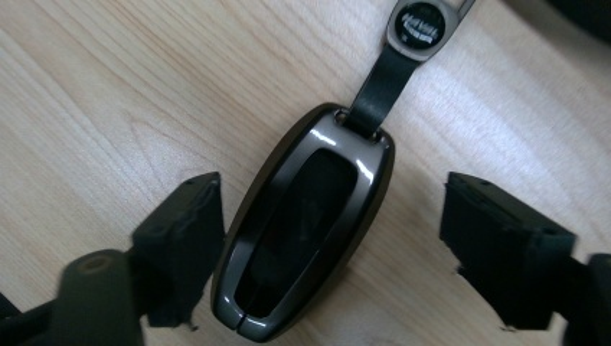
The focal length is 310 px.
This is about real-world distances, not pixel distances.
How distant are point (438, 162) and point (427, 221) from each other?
0.022 meters

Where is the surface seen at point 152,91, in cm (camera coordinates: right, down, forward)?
(-5.9, -3.1, 12.0)

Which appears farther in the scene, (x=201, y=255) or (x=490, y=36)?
(x=490, y=36)

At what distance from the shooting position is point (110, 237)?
5.09 inches

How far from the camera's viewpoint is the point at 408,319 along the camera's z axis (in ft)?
0.395

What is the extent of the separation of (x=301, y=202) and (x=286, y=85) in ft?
0.142

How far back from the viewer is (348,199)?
0.334ft

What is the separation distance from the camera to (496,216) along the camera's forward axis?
7.0cm

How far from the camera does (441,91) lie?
10.9cm

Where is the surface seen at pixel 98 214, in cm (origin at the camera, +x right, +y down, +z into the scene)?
(-8.5, 1.7, 12.9)

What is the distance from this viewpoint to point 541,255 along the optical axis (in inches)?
2.42

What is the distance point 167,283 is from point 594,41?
0.476 feet

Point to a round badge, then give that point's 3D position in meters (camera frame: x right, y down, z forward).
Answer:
(422, 25), at (0.037, -0.047, 0.099)

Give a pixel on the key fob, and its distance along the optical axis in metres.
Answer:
(306, 222), 0.106 metres

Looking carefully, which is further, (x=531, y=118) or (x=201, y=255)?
(x=531, y=118)

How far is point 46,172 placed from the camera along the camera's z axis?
12.9 centimetres

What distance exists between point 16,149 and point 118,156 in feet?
0.150

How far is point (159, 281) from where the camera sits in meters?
0.065
